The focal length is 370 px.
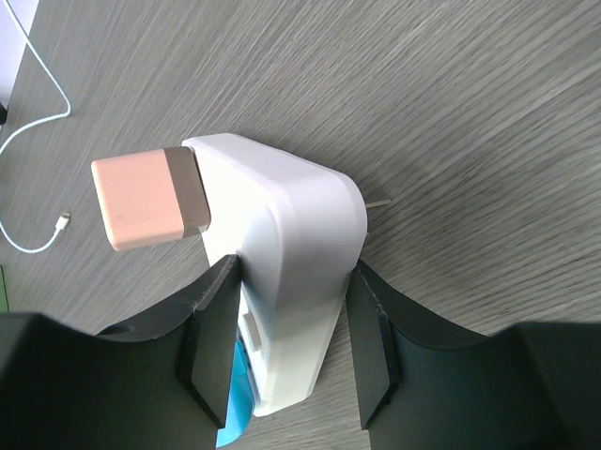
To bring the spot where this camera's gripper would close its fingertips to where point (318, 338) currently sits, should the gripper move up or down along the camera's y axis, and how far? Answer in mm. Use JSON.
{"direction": "down", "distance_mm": 30}

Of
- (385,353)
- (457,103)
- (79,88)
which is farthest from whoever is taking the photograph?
(79,88)

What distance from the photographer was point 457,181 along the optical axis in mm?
147

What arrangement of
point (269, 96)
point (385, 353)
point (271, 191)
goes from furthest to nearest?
1. point (269, 96)
2. point (271, 191)
3. point (385, 353)

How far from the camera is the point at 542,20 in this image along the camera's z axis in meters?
0.126

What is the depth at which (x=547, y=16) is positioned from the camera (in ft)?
0.410

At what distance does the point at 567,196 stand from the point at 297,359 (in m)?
0.120

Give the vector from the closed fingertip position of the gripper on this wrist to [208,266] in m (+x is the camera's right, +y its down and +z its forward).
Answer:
(-0.060, 0.011, 0.101)

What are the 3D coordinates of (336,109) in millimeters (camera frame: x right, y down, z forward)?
(17, -57, 180)

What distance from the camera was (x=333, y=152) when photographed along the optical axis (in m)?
0.182

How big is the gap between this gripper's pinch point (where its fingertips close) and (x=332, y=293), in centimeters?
2.2

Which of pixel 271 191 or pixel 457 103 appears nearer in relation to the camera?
pixel 271 191

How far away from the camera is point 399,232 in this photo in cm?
16.3

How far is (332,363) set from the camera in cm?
19.0

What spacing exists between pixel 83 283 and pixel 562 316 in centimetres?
41.5

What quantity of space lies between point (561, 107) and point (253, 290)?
12.7 cm

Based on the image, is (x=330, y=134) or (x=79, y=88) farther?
(x=79, y=88)

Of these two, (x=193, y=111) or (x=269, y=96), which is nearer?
(x=269, y=96)

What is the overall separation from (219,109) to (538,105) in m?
0.175

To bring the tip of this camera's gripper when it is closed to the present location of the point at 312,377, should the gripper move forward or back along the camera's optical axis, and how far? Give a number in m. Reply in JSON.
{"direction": "forward", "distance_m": 0.028}

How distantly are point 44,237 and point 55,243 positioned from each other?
0.122 feet

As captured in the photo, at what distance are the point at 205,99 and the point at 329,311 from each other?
17.0cm

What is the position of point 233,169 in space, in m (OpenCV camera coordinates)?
(-0.026, -0.021, 0.137)

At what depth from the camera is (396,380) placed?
72mm

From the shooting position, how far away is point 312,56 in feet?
0.612

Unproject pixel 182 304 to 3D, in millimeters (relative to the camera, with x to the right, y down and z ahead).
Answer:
(-31, 20, 94)

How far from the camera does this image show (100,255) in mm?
356
